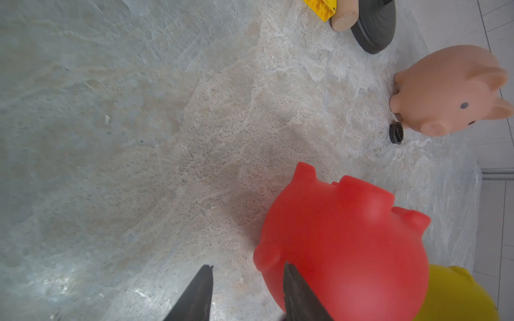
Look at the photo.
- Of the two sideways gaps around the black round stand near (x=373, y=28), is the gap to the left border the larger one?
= yes
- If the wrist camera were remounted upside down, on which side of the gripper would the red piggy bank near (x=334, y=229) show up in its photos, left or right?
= left
